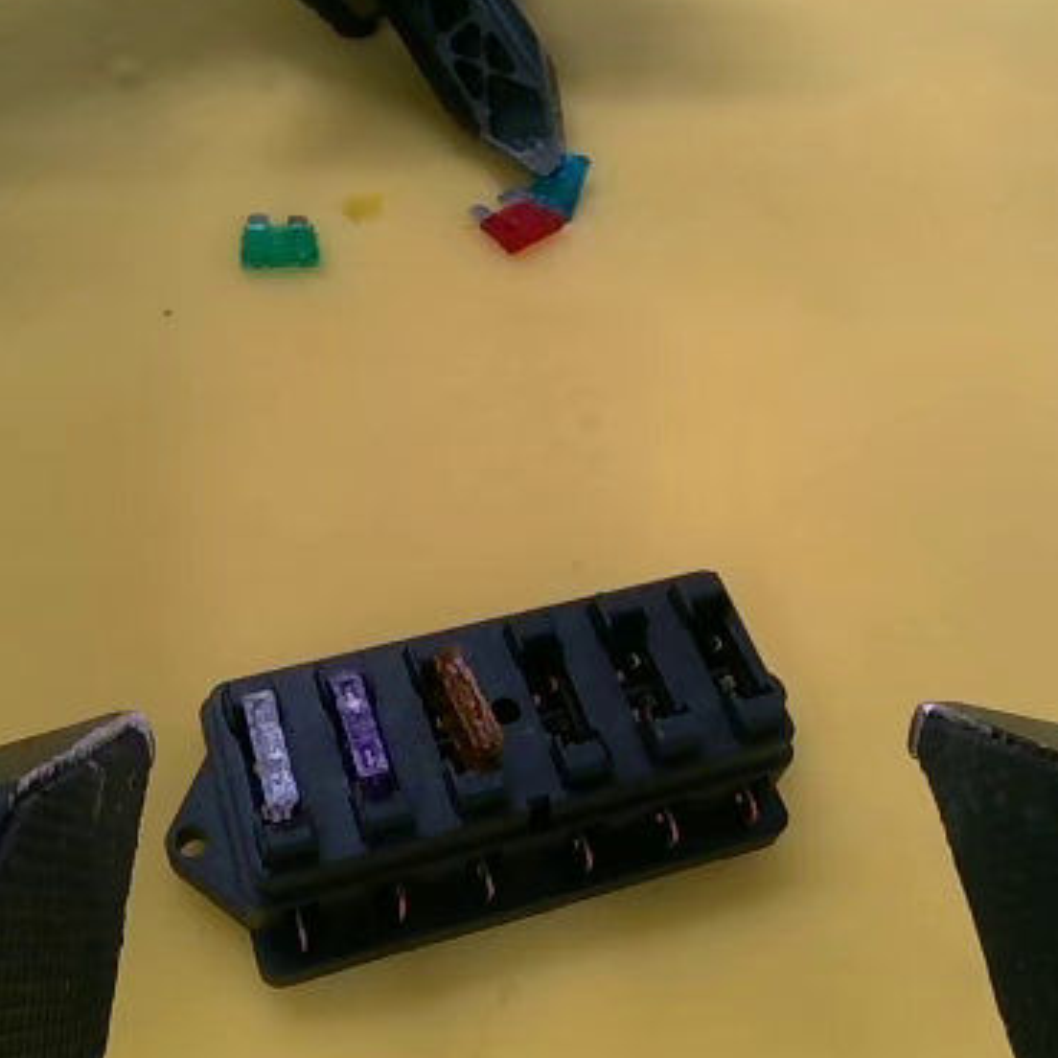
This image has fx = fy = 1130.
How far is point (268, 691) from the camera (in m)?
0.178
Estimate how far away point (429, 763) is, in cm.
17.2
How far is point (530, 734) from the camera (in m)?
0.175
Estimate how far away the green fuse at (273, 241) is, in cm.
27.1
